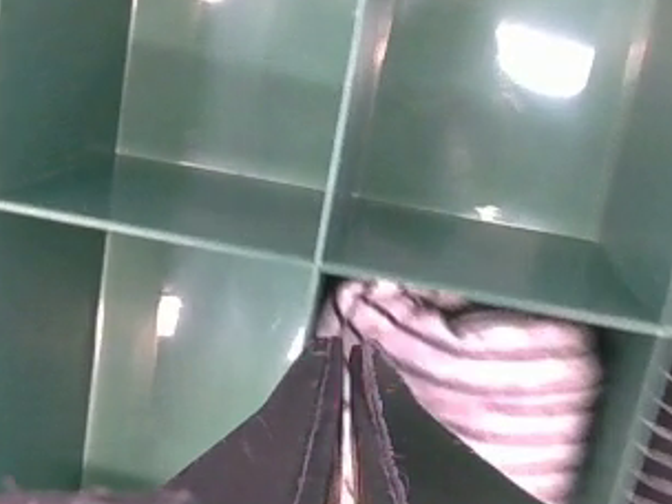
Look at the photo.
Question: How far does the spot at pixel [180, 14] lie from the point of view of this shot (inches)?
Answer: approximately 8.0 in

Question: I'd like the distance from the camera to the spot at pixel [662, 368]. (in inches)
Answer: approximately 5.8 in

Question: what is the distance from camera to the spot at pixel [396, 16] minus the distance to the spot at pixel [414, 405]
(in inches)
Answer: approximately 3.5 in

Question: Is distance camera to the spot at pixel [310, 403] smaller than 8 in?
Answer: yes

Question: Tell me the distance from the viewpoint to the spot at pixel [1, 12]. (in inches)
Answer: approximately 5.7 in

